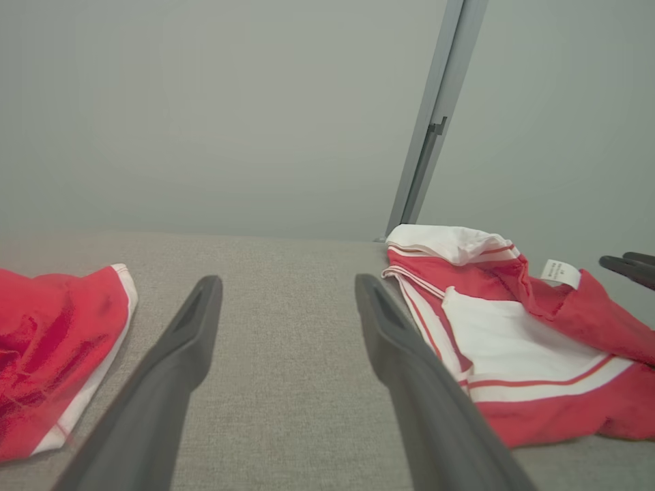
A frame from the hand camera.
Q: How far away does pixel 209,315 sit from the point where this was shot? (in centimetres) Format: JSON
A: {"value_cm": 8.2}
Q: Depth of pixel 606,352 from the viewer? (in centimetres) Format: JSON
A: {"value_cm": 26.6}
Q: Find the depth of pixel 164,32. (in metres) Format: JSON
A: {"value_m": 0.494}
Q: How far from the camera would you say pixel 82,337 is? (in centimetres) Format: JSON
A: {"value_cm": 18.0}
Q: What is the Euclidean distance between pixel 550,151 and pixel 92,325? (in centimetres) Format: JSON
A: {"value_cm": 85.5}
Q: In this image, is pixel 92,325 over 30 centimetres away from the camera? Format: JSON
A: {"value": false}
